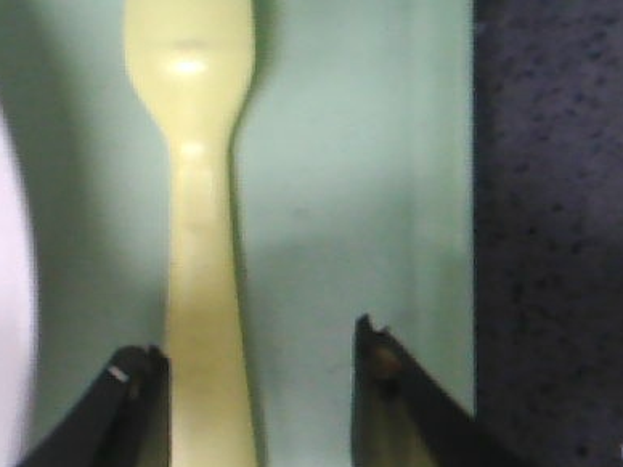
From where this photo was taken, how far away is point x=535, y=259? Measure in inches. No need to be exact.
7 inches
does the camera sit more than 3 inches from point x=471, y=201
yes
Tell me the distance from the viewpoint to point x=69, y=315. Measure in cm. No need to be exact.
17 centimeters
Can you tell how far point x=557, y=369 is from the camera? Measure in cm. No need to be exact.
17 centimeters
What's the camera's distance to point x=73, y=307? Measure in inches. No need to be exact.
7 inches
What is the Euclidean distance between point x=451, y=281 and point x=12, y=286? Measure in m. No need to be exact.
0.09 meters
